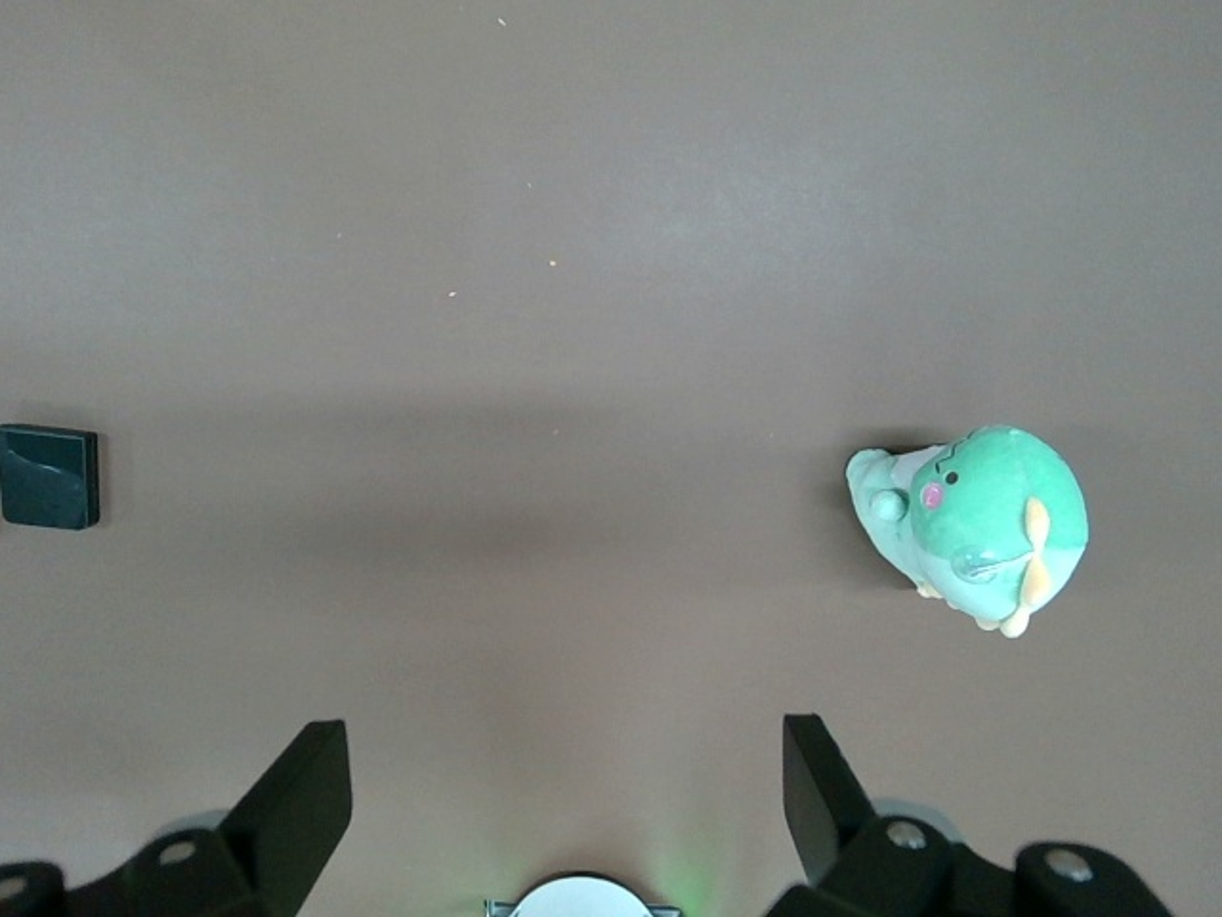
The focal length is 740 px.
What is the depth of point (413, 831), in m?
0.695
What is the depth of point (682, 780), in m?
0.677
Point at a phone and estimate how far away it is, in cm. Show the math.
Location: (50, 478)
Edge pixels: (50, 428), (50, 528)
Apparent size = 528 - 428 = 100 px
Real size ≈ 8.5 cm
Depth = focal length × real size / apparent size = 740 × 8.5 / 100 = 62.9 cm
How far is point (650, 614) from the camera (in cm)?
64.1
